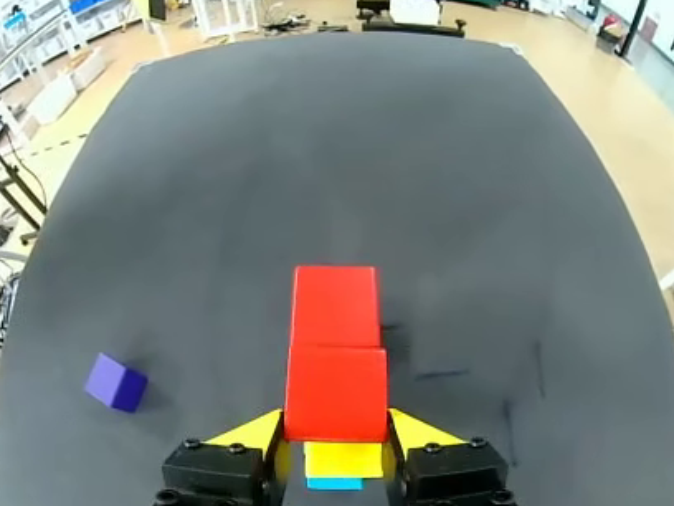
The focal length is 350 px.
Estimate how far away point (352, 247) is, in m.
0.269
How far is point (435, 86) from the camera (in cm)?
38.1
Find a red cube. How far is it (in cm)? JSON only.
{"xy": [334, 386], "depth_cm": 9.9}
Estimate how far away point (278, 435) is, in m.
0.095
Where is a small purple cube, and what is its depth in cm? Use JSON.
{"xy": [118, 386], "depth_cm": 18.7}
